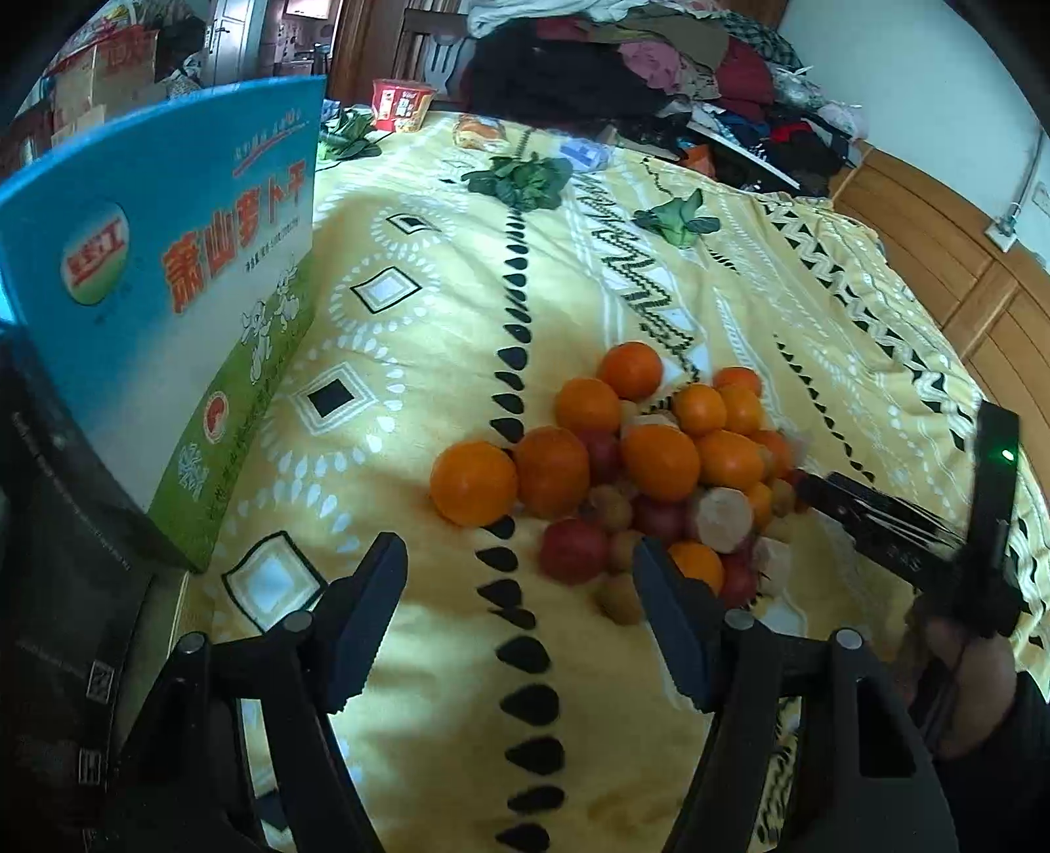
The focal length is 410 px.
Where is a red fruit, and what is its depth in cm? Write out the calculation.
Position in the image: (574, 552)
Opposite edges: (568, 584), (581, 519)
Apparent span = sqrt((581 - 568)^2 + (584 - 519)^2) = 66 px
Physical span: about 2.8 cm
Depth = focal length * physical span / apparent span = 410 * 2.8 / 66 = 17.4 cm
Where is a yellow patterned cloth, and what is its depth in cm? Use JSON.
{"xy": [453, 321], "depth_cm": 23.0}
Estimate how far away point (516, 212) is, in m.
0.400
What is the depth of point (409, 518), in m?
0.155
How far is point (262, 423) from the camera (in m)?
0.162
